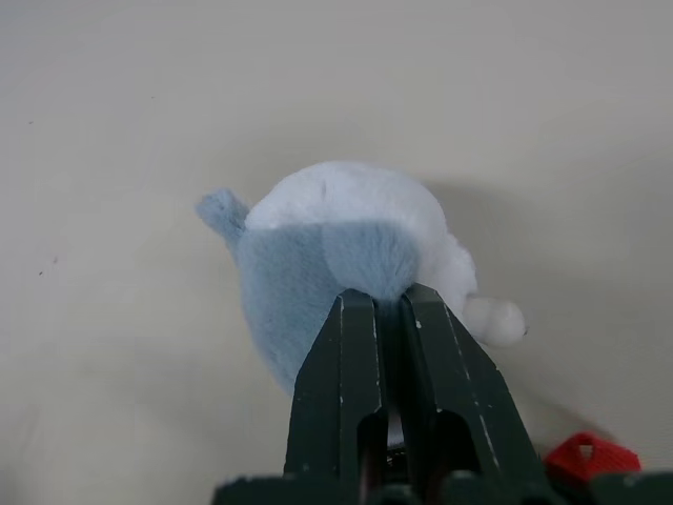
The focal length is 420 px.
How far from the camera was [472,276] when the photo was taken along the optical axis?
12.4cm

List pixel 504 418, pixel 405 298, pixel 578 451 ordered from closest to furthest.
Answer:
pixel 504 418, pixel 405 298, pixel 578 451

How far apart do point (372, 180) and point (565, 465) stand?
0.100 m

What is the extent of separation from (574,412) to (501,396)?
0.288 feet

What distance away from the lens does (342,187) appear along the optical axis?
10.5cm

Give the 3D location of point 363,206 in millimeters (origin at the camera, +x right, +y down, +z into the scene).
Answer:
(8, -11, 99)

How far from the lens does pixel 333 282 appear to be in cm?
9.8

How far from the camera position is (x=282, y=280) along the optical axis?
0.344 ft

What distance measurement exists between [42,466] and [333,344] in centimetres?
19.3

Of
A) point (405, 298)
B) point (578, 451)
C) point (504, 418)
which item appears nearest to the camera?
point (504, 418)

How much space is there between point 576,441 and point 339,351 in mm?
97

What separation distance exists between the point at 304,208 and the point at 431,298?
0.134ft

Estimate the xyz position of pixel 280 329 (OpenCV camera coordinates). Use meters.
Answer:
(-0.013, 0.020, 0.105)

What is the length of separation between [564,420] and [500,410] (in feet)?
0.287

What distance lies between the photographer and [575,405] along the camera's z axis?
0.424ft

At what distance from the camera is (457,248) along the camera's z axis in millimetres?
121

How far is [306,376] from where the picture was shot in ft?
0.216

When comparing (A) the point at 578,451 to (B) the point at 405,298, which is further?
(A) the point at 578,451

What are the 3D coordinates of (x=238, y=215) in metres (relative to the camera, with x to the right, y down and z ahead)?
(-0.028, -0.011, 0.124)

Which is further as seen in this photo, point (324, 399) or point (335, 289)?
point (335, 289)

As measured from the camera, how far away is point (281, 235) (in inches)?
4.19

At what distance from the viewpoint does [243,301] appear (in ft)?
0.375

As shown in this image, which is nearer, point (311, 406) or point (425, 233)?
point (311, 406)
